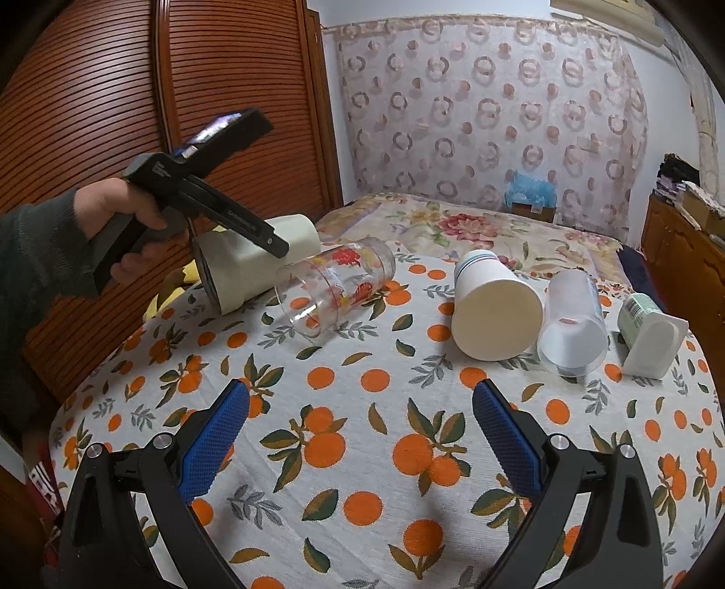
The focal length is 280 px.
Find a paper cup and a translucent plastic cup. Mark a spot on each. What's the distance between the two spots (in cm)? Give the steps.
Paper cup: at (499, 311), depth ≈ 17.5 cm
Translucent plastic cup: at (318, 289), depth ≈ 21.1 cm
Offset in the image plane ≈ 12.8 cm
Depth offset = 21.1 − 17.5 = 3.6 cm
Distance = √(offset in the image plane² + depth offset²) = √(12.8² + 3.6²) = 13.3 cm
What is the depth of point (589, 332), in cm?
17.3
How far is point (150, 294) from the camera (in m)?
0.677
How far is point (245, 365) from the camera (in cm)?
22.2
